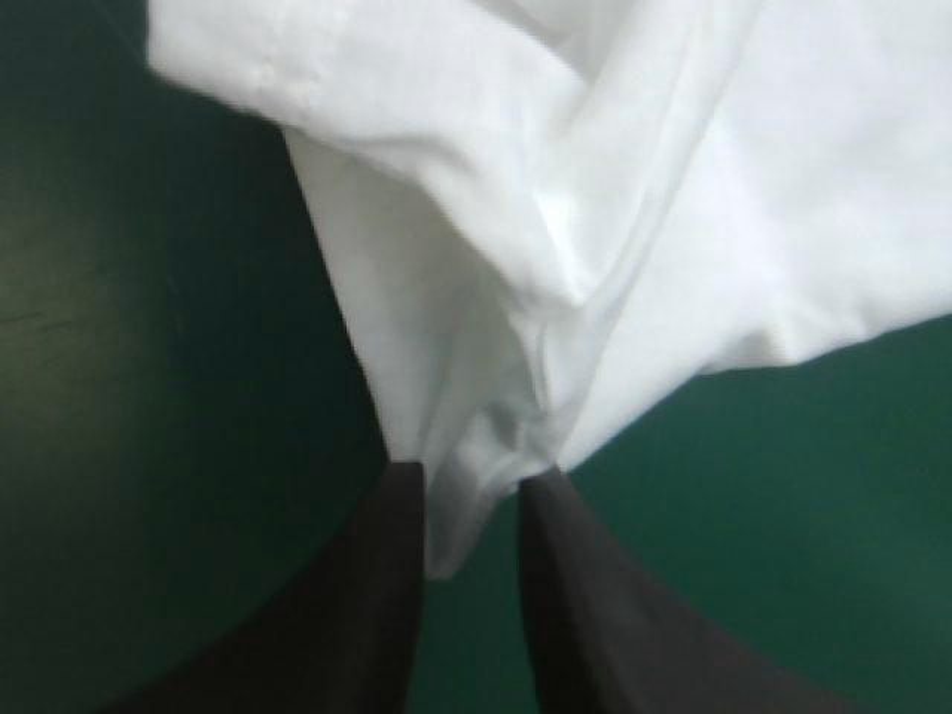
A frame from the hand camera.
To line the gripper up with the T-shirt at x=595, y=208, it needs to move 1.5 centimetres right.
